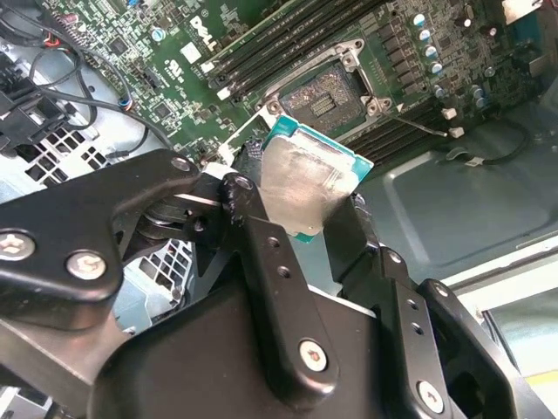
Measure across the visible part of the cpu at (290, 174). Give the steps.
Real span ~ 3.9 cm
Edges: (262, 158), (339, 203)
Apparent span = sqrt((339 - 262)**2 + (203 - 158)**2) = 89 px
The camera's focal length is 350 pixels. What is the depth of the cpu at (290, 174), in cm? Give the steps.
Depth = focal length * real span / apparent span = 350 * 3.9 / 89 = 15.3 cm
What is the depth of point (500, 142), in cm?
27.8
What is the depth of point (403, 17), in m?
0.258
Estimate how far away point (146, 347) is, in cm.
5.7
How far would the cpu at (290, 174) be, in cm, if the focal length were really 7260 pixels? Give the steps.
Depth = focal length * real span / apparent span = 7260 * 3.9 / 89 = 318.1 cm
